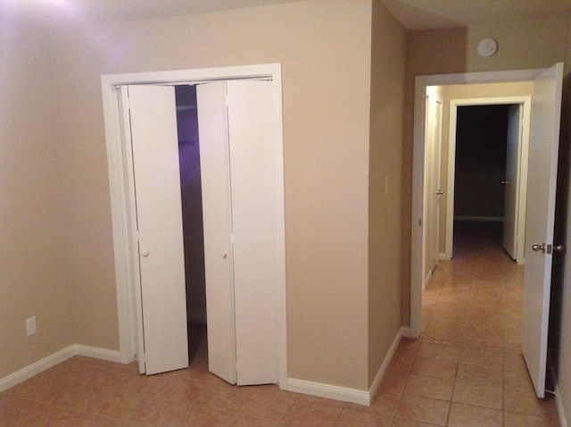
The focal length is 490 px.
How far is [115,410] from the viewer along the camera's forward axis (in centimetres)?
285

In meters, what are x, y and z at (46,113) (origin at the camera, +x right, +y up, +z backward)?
(-1.61, 0.68, -3.33)

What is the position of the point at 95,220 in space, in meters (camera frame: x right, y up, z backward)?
(-1.32, -0.05, -3.41)

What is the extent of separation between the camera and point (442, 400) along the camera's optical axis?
291 centimetres

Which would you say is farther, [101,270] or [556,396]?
[101,270]

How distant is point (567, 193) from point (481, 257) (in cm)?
383

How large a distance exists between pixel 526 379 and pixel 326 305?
56.2 inches

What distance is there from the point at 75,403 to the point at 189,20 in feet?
7.86

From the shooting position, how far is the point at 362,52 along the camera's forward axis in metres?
2.59

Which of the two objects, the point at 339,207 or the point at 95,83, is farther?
the point at 95,83

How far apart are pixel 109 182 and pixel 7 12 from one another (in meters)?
1.17

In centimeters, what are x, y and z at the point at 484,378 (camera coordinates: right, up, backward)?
(129, -106, -318)

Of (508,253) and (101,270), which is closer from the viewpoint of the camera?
(101,270)

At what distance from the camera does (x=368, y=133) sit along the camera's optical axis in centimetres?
264

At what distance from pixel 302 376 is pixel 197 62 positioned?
6.58ft

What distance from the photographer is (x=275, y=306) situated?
3.03m

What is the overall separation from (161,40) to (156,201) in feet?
3.29

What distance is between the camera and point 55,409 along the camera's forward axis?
2.88 meters

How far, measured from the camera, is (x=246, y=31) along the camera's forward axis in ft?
9.30

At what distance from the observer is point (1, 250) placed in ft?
9.99

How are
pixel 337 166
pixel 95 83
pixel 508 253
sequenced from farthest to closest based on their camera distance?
pixel 508 253 → pixel 95 83 → pixel 337 166

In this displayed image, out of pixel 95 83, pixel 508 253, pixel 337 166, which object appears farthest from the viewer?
pixel 508 253

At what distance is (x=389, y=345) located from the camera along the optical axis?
3.44 m
